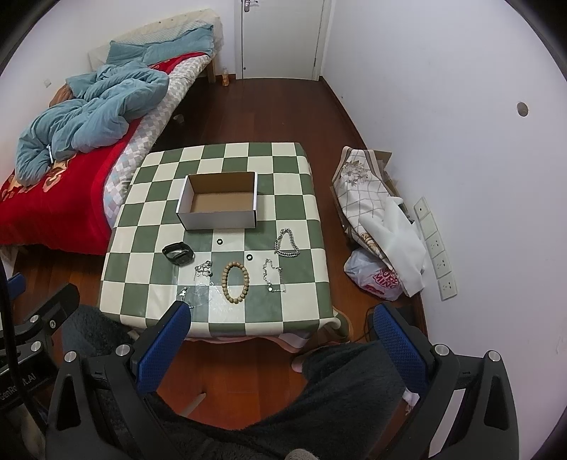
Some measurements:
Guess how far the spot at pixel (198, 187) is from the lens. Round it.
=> Around 0.54 meters.
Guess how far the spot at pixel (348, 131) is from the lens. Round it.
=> Around 1.52 meters.
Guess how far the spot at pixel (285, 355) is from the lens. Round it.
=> Around 0.77 meters.
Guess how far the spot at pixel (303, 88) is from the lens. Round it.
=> Around 1.89 meters.
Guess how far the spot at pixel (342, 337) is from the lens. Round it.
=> Around 0.51 meters.
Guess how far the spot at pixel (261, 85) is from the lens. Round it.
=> Around 1.87 meters.
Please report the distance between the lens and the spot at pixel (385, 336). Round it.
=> Approximately 0.09 meters.
